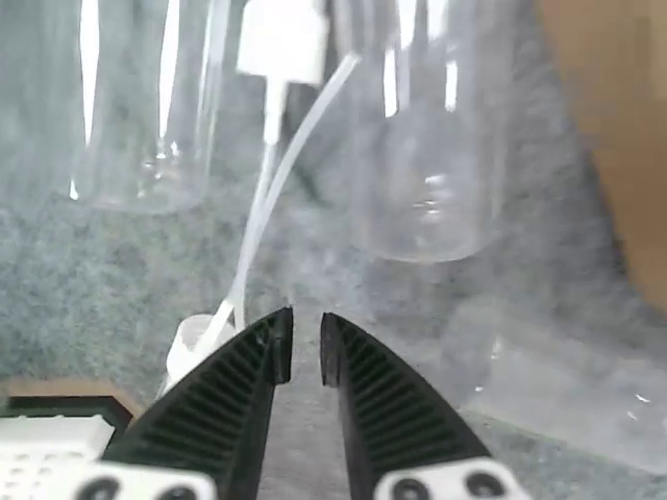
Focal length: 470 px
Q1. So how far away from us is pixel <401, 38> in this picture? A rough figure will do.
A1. approximately 13 cm

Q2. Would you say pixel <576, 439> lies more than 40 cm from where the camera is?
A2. no

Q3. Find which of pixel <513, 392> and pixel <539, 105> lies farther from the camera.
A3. pixel <513, 392>

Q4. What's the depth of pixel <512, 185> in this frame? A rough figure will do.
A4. approximately 15 cm

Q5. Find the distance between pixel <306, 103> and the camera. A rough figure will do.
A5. approximately 14 cm

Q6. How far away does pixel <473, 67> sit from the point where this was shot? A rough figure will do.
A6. approximately 13 cm

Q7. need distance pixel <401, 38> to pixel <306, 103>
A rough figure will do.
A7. approximately 3 cm

